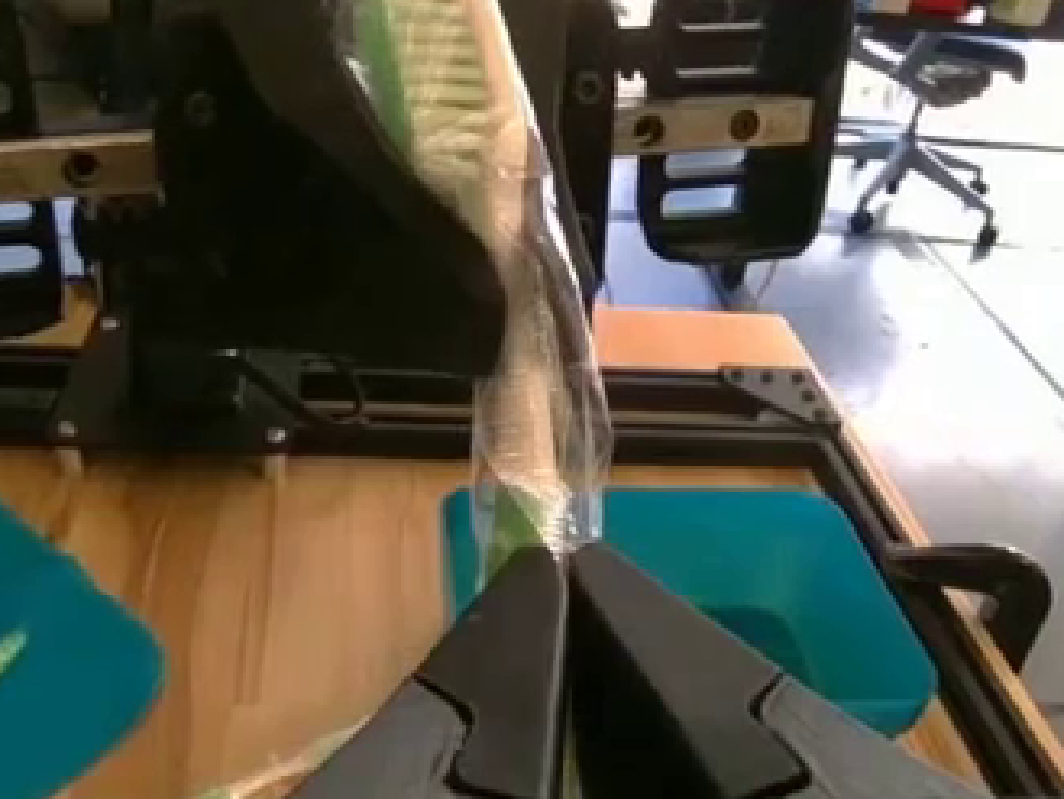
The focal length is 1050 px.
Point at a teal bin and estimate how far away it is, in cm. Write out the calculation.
Pixel: (781, 596)
Endpoints: (671, 489), (934, 677)
Apparent size = √((934 − 671)² + (677 − 489)²) = 323 px
True size ≈ 13.6 cm
Depth = focal length × true size ÷ apparent size = 1050 × 13.6 ÷ 323 = 44.2 cm
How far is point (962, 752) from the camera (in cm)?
45.5
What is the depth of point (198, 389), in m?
0.566
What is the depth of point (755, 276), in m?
2.858
